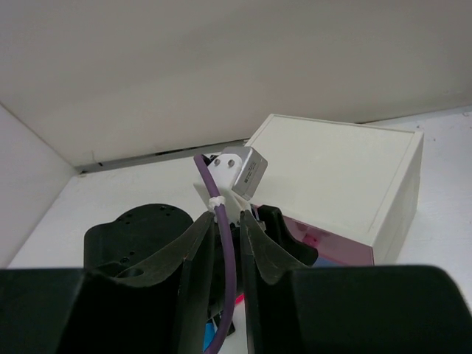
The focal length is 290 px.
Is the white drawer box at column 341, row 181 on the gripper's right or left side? right
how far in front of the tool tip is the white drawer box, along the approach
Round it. ~5 in
